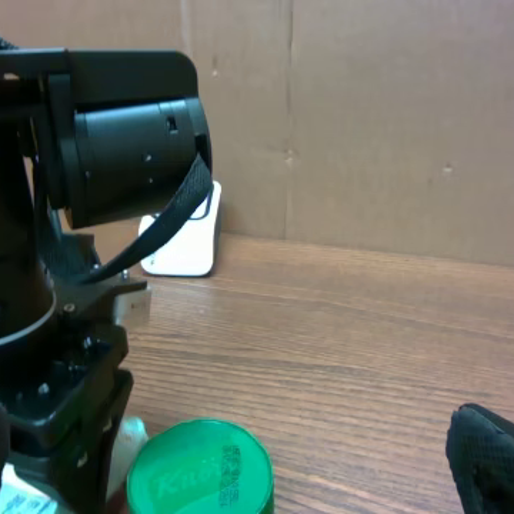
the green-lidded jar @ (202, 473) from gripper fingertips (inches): 5.0
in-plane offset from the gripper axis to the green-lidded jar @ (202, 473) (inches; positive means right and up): -0.5, -4.1
